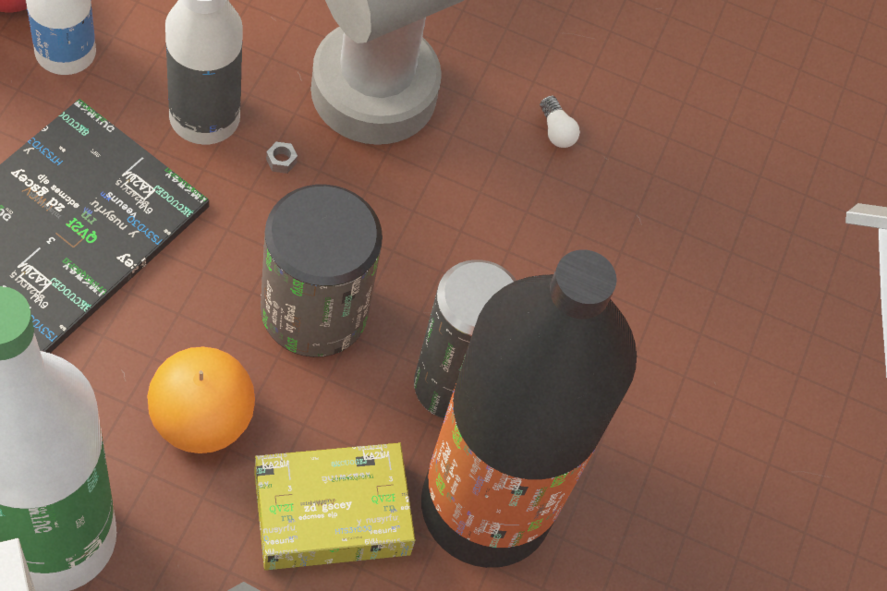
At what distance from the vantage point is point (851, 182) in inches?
46.77

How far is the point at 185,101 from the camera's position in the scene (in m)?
1.09

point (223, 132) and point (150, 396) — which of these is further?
point (223, 132)

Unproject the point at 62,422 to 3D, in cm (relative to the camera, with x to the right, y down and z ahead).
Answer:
(-19.3, 6.4, 79.1)

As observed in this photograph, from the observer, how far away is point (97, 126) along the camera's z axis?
1.11m

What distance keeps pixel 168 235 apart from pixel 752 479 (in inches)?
17.07

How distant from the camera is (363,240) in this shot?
3.218ft

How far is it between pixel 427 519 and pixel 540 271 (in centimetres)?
21.0

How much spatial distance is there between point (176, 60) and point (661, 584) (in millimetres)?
473

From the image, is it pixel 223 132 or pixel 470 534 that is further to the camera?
pixel 223 132

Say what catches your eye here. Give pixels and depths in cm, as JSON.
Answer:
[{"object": "box", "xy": [333, 506], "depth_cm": 98.0}, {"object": "bulb", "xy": [559, 124], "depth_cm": 115.1}]

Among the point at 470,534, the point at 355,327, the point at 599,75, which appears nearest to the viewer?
the point at 470,534

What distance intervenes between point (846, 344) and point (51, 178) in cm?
57.5

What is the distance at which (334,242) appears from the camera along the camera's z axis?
38.49 inches

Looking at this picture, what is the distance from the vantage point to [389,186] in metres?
1.13

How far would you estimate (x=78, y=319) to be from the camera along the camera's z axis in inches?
40.98

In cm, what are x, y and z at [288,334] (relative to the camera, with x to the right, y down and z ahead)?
(-10.3, 2.6, 103.6)

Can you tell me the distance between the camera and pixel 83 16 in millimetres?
1098
